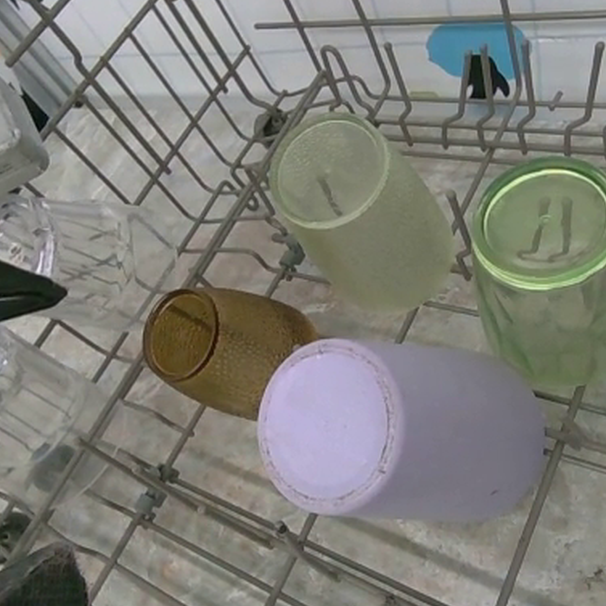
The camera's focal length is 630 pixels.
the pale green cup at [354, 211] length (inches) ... 5
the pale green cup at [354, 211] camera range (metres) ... 0.29
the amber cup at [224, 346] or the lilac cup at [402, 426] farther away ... amber cup
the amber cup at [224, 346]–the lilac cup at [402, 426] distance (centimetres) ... 14
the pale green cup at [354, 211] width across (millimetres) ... 68
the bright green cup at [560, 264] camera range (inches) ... 10
